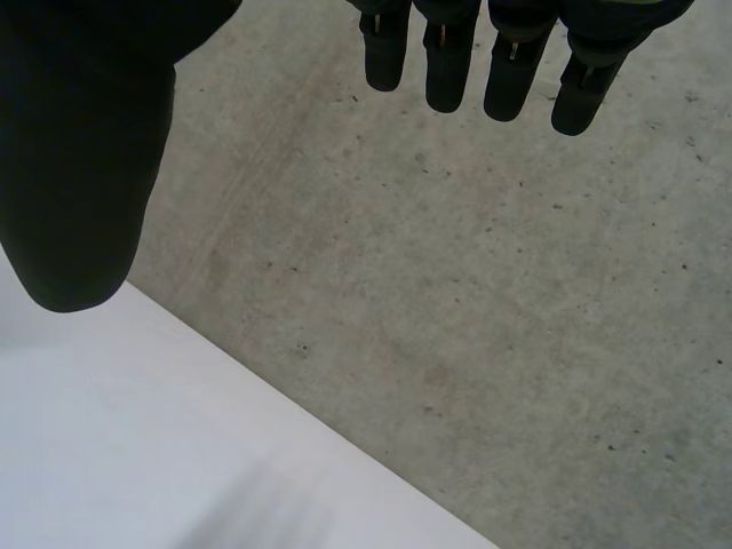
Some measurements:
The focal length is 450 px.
(1) Can you tell how far the table located at x=137, y=458 is from the camera?
Solution: About 15.5 inches.
(2) Can you tell how far the spot at x=161, y=437 is from the camera?
Solution: About 17.1 inches.
(3) Can you tell how far the spot at x=727, y=406 is from the camera?
Solution: About 23.1 inches.
(4) Can you tell how far the spot at x=487, y=495 is from the camera?
Solution: About 25.2 inches.
(5) Can you tell how far the spot at x=542, y=494 is from the camera?
Solution: About 24.7 inches.
(6) Can you tell how far the spot at x=687, y=140 is from the camera?
Solution: About 23.0 inches.
(7) Camera-to-spot at x=530, y=214 range?
Solution: About 24.3 inches.
(8) Estimate depth: the spot at x=637, y=169.
Solution: About 23.4 inches.
